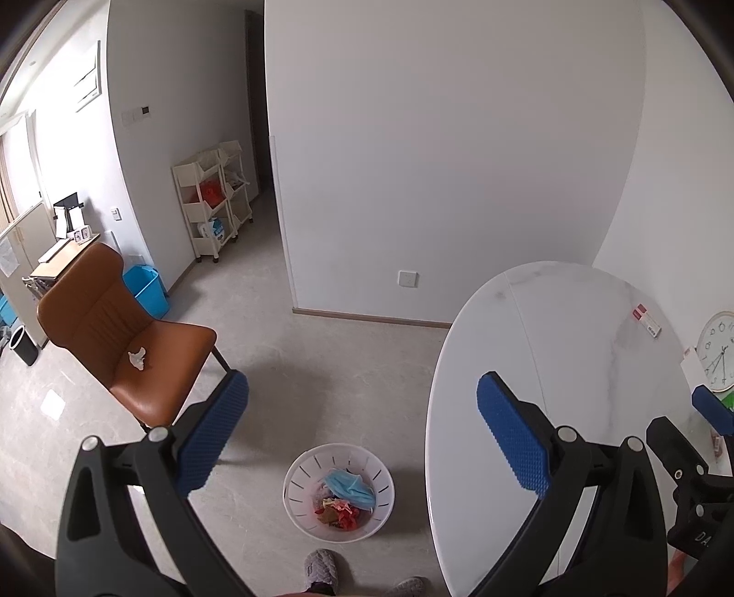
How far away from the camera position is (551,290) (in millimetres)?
698

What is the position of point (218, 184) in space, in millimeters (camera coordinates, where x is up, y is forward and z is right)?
(901, 1884, -1117)

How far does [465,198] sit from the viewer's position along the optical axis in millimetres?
1068

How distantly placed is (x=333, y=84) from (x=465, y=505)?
1236mm

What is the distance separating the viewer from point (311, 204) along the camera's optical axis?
1.179 meters

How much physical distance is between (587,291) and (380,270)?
0.939 m

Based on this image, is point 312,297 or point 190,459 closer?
point 190,459

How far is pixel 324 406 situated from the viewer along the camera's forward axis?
1230mm

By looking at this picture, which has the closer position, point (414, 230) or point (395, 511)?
point (395, 511)

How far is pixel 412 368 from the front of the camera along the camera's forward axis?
139.0 centimetres

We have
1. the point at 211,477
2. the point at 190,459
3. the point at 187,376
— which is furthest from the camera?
the point at 211,477

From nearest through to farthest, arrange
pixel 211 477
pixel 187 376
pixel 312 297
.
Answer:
pixel 187 376 < pixel 211 477 < pixel 312 297

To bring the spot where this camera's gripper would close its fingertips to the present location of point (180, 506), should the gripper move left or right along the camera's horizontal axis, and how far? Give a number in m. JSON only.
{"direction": "left", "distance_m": 0.043}

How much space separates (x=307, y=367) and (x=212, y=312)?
788 millimetres

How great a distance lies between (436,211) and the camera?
1.130 metres

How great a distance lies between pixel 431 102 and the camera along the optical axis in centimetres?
82.9

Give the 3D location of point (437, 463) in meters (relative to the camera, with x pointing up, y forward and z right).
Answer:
(-0.256, 0.380, 0.118)

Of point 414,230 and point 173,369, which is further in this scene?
point 414,230

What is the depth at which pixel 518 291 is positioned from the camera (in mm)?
688

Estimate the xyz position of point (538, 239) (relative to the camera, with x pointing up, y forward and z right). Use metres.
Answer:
(0.286, 1.126, 0.832)

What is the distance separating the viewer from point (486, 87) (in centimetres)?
74.4

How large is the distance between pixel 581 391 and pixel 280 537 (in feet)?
3.637

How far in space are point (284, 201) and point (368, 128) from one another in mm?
494

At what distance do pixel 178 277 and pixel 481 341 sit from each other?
214.6cm

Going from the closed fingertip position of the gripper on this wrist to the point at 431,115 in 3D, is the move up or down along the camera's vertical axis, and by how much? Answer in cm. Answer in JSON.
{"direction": "up", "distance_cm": 71.3}

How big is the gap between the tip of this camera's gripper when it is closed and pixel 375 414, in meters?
1.174

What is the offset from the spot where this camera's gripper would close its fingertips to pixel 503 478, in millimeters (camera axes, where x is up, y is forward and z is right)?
(-253, 218, 228)
